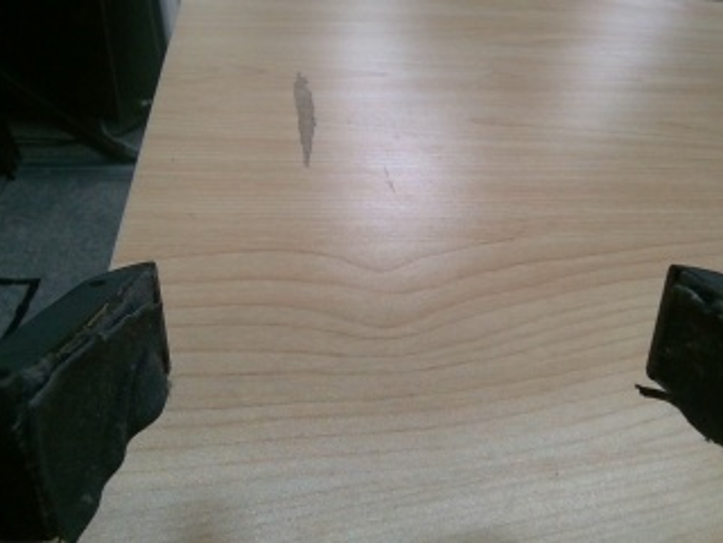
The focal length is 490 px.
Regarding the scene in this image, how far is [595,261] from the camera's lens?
0.195 m

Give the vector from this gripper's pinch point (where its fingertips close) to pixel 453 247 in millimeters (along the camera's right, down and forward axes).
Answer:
(27, -16, 79)

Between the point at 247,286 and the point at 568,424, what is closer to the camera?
the point at 568,424

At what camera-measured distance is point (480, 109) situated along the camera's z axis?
27.5cm

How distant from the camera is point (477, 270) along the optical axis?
18.5 centimetres

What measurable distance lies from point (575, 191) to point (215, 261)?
0.540ft

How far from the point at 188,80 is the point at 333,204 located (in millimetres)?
128

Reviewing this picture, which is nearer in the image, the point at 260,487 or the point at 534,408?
the point at 260,487

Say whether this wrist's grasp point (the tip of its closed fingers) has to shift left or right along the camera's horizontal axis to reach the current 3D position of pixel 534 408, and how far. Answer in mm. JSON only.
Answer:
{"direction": "right", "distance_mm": 42}

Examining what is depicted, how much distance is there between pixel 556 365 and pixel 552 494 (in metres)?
0.043

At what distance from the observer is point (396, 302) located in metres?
0.169

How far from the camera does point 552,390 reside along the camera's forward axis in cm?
15.1

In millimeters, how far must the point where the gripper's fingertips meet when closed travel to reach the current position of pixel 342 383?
44

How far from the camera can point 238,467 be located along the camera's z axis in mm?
124

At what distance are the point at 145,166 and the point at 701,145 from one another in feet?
0.949

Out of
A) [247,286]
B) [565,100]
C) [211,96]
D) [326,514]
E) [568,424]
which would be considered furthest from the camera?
[565,100]

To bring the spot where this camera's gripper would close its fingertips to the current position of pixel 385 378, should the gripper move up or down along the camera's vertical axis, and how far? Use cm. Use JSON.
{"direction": "down", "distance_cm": 2.6}

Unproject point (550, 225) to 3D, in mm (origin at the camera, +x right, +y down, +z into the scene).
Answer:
(80, -20, 208)

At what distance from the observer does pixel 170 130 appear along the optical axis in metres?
0.228

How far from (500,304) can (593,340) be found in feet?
0.107

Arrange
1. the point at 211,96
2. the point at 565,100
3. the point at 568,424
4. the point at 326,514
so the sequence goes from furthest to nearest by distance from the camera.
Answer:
the point at 565,100 > the point at 211,96 > the point at 568,424 > the point at 326,514

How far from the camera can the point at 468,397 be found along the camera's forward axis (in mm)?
146

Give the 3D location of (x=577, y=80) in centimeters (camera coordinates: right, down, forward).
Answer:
(14.0, -12.4, 31.7)

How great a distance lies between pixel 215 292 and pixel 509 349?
0.324 ft

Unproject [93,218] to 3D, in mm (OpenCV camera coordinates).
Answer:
(-637, -126, 1148)

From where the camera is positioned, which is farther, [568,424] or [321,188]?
[321,188]

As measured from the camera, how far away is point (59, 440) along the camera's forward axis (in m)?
0.061
